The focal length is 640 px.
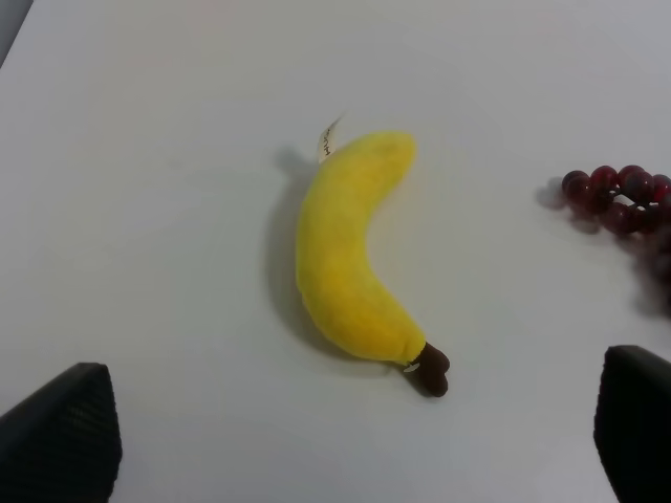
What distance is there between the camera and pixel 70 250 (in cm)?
41.6

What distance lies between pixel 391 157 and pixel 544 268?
126mm

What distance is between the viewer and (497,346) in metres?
0.397

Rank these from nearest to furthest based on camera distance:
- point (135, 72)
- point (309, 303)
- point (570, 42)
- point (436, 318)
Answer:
point (309, 303)
point (436, 318)
point (135, 72)
point (570, 42)

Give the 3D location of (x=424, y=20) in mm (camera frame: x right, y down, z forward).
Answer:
(74, -201, 557)

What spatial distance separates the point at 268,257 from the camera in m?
0.421

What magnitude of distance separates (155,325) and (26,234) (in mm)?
112

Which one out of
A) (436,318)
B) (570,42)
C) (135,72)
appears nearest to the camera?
(436,318)

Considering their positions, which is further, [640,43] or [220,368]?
[640,43]

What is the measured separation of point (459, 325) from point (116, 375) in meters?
0.208

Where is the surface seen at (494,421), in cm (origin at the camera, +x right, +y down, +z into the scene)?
(9.0, 9.7, 37.1)

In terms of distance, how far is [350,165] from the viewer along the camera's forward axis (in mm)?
414

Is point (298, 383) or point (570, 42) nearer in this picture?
point (298, 383)

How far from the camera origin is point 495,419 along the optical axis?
371 mm

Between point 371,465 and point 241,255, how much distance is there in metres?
0.157

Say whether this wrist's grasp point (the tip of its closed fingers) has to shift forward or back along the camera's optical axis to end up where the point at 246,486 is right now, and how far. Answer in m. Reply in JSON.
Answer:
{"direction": "forward", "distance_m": 0.224}

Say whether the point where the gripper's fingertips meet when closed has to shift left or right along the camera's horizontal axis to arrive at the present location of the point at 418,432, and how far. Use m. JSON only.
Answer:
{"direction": "right", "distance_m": 0.042}

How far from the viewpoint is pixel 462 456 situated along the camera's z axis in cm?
35.9

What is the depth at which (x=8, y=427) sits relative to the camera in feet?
0.304

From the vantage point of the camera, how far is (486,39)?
54.8 centimetres

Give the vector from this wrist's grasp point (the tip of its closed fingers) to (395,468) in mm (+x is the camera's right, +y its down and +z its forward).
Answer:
(28, 91, 233)

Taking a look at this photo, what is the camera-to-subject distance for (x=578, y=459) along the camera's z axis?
0.362m

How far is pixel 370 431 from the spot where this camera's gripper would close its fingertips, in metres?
0.255

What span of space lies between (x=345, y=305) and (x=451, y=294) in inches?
3.52

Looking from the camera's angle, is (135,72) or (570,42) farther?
(570,42)

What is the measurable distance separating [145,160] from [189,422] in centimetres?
19.6

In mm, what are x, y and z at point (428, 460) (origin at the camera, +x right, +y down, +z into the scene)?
(50, 115, 357)
